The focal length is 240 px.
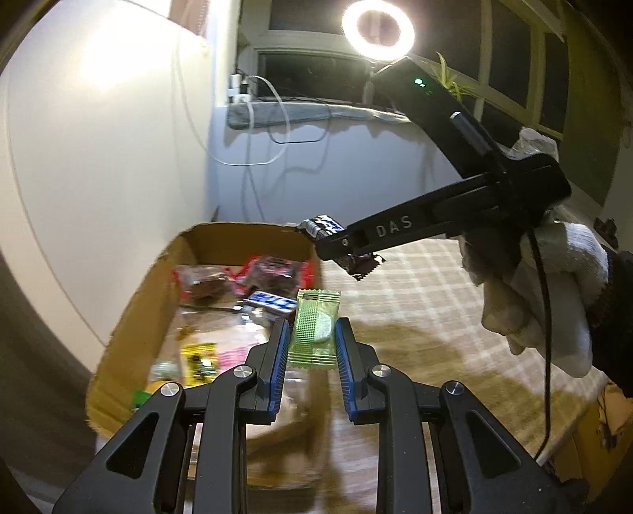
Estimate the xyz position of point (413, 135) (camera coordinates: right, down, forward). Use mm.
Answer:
(329, -415, 670)

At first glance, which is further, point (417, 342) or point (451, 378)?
point (417, 342)

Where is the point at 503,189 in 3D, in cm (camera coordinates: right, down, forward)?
(8.6, -3.3, 8.1)

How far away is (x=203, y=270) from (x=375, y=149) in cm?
65.9

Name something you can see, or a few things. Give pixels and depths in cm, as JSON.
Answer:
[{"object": "green packet", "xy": [315, 327], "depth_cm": 11.5}]

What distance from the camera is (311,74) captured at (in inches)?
43.53

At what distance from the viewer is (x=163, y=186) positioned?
0.343m

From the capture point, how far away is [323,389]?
0.158 m

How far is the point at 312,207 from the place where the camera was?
79.8 centimetres

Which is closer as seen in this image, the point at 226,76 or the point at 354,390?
the point at 354,390

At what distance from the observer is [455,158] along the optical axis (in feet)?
0.325

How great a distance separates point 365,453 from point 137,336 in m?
0.220

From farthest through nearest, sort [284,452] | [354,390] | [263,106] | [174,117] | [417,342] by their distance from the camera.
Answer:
[263,106] > [174,117] > [417,342] > [284,452] > [354,390]

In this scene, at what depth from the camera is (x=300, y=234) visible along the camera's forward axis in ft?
0.943

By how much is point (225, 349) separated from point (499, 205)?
0.200 metres

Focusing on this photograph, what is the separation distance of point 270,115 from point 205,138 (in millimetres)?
193

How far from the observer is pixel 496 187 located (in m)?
0.082

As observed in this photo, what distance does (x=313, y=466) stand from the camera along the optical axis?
0.137 meters
